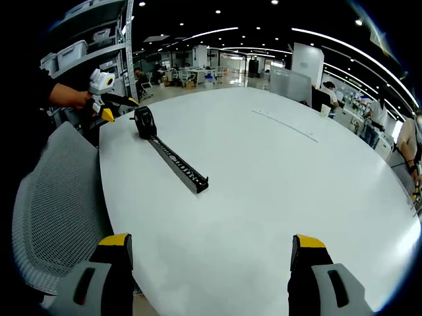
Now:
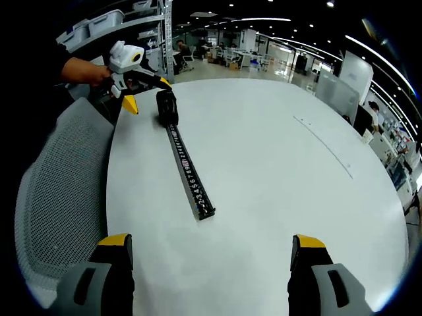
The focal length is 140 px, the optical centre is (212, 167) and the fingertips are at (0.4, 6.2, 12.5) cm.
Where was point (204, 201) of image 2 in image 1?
[196, 178]
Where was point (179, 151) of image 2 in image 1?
[165, 151]
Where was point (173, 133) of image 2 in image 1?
[154, 141]
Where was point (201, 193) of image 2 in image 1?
[192, 173]
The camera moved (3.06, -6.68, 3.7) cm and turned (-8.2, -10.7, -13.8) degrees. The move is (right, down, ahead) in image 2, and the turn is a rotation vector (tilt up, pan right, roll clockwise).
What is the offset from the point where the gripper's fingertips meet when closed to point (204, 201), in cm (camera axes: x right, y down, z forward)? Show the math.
In image 1: (196, 178)
Lens distortion: small
Corrected for the turn = (196, 178) rotated by (8.2, 10.7, 13.8) degrees = (222, 157)
Disparity in y = 157 - 201 = -44 px
Pixels from centre = 157 - 167 = -10 px
Depth = (focal length * move down - pixels from centre * move ahead) / disparity = (140 * (-6.68) - (-10) * 3.7) / (-44) = (-935.2 - (-37)) / (-44) = -898.2 / (-44) = 20.4 cm
Right of the camera ≈ -1.3 cm
Down from the camera ≈ 5.1 cm
Offset = (right, down, depth) - fingertips = (-1.3, 5.1, 20.4) - (0.4, 6.2, 12.5) = (-1.7, -1.1, 7.9) cm
Would the fingertips close on that exact spot? no
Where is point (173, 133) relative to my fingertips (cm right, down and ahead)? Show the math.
In image 1: (154, 141)
Lens distortion: too large to triangulate
Depth by eye ≈ 30.3 cm
Right of the camera ≈ -9.0 cm
Down from the camera ≈ -7.8 cm
Offset = (right, down, depth) - fingertips = (-9.0, -7.8, 30.3) - (0.4, 6.2, 12.5) = (-9.4, -14.0, 17.8) cm
Would the fingertips close on that exact spot? no
